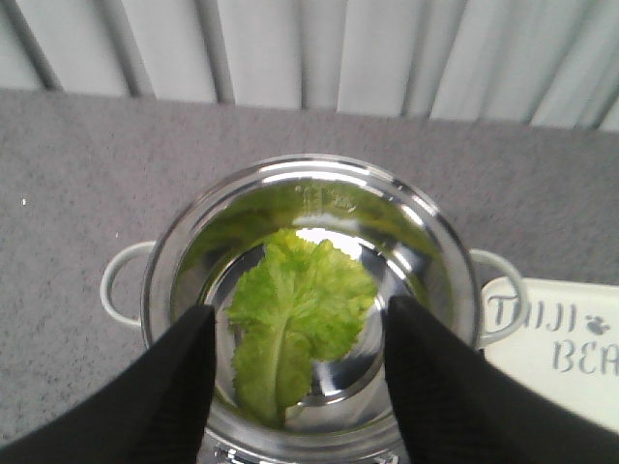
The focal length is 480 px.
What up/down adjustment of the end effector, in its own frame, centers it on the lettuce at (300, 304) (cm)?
You'd move 14.0 centimeters down.
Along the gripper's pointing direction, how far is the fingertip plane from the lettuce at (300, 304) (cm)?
About 23.2 centimeters, forward only.
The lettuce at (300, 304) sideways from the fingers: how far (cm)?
Estimate: 0.5 centimeters to the right.
